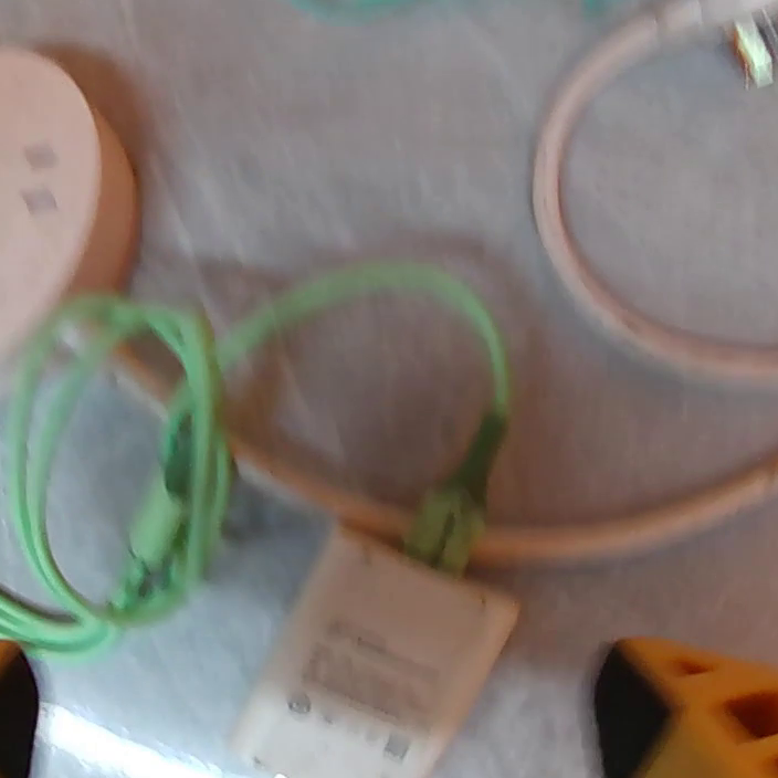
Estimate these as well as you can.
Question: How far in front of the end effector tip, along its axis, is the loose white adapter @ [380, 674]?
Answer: 3.0 cm.

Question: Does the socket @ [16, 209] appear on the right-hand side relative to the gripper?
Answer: No.

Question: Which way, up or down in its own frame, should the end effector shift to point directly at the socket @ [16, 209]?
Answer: Up.

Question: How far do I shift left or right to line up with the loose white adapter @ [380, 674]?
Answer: Right 1.6 cm.

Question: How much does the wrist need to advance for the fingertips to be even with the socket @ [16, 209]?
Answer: 11.3 cm.

